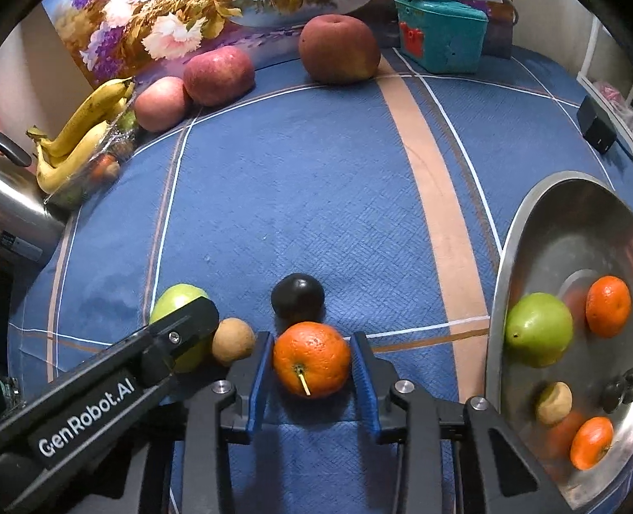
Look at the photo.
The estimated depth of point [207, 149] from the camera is 20.3 cm.
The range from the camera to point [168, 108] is 21.4 cm.
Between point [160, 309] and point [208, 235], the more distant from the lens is point [208, 235].
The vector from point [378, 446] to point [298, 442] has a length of 4.3 cm.
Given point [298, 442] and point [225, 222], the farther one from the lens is point [225, 222].
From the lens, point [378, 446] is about 10.3 cm away.
